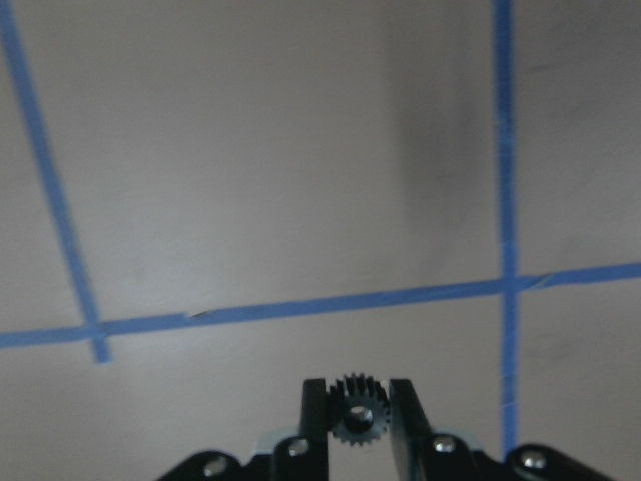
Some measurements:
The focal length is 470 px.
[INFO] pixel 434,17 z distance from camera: 23.1 centimetres.
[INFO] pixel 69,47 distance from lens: 22.8 centimetres.
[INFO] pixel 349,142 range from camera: 24.7 centimetres.
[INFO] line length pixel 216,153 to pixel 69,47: 8.6 centimetres.
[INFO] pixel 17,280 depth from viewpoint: 26.3 centimetres.
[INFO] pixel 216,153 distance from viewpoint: 24.6 centimetres.
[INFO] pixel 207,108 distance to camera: 23.9 centimetres.
